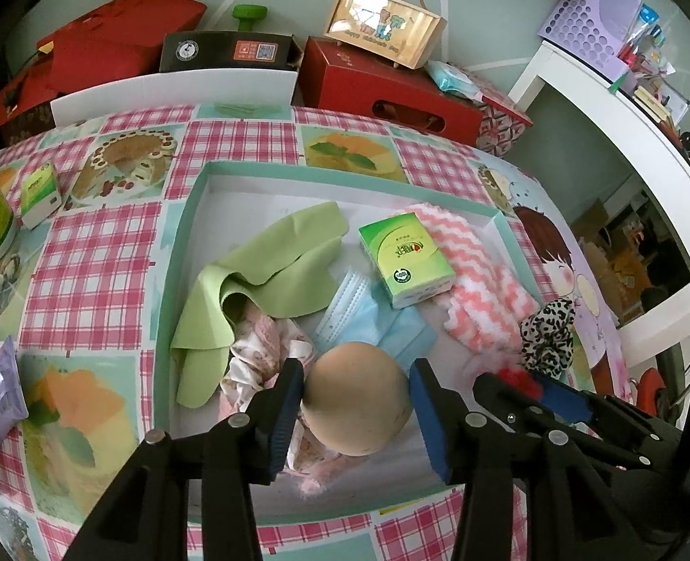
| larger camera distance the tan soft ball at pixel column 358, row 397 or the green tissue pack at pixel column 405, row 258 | The green tissue pack |
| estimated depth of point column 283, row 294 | 6.5 inches |
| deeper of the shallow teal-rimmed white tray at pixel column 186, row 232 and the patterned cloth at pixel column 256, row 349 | The shallow teal-rimmed white tray |
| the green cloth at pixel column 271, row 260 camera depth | 7.3 inches |
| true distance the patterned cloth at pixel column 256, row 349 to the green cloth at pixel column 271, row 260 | 2.7 inches |
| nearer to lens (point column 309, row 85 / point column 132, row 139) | Point column 132, row 139 |
